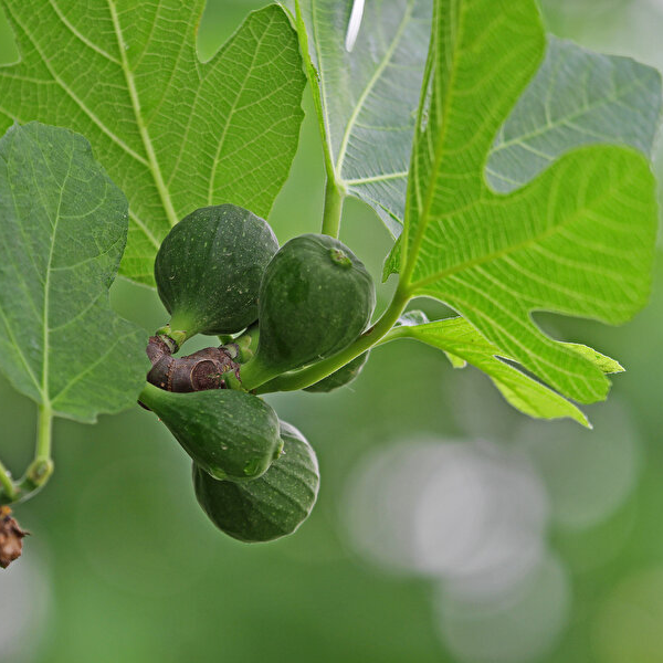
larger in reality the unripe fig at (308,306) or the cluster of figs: cluster of figs
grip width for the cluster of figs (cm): 6.3
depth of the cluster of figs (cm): 43.4
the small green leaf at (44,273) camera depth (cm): 37.2
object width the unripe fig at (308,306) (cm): 3.1
